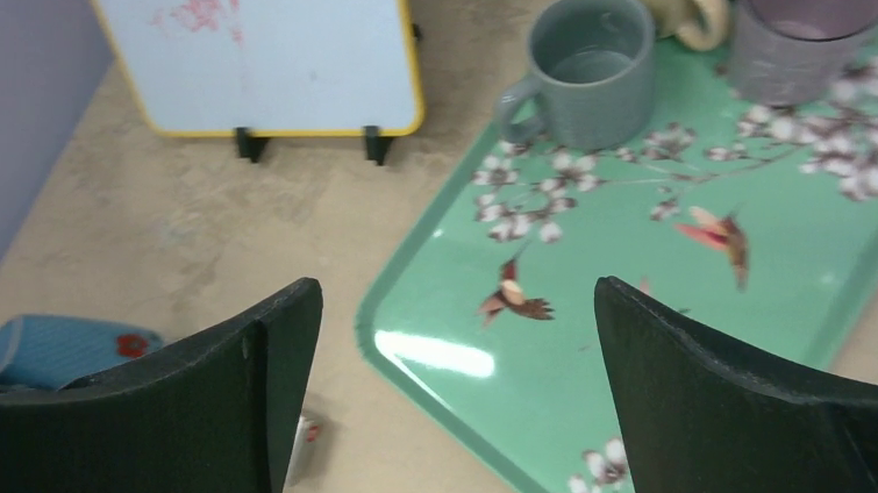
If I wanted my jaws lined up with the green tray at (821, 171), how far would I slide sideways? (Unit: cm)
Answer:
Right: 27.1 cm.
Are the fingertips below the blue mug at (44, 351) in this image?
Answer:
No.
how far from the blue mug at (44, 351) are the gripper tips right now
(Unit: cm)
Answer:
Approximately 38.4 cm.
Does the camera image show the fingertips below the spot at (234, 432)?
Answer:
No.
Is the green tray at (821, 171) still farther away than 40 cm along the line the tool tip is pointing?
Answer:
No.
